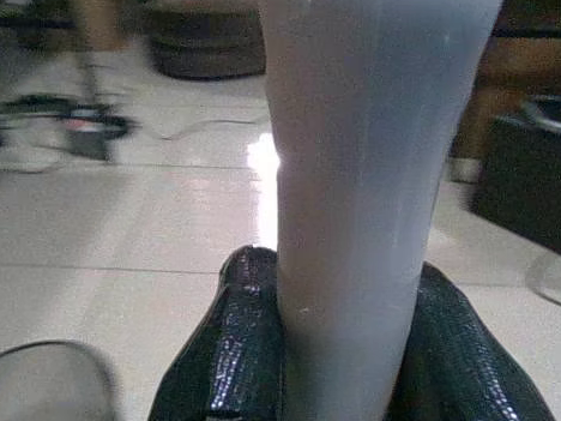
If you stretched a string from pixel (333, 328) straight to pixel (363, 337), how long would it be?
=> About 0.6 cm.
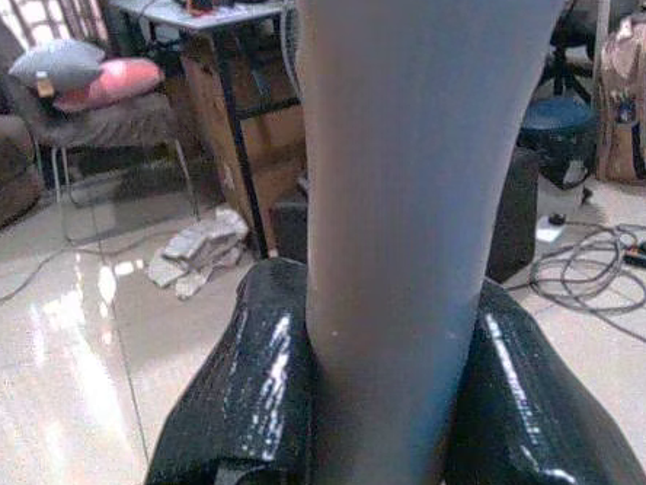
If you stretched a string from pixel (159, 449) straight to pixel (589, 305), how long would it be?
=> About 133.3 cm.
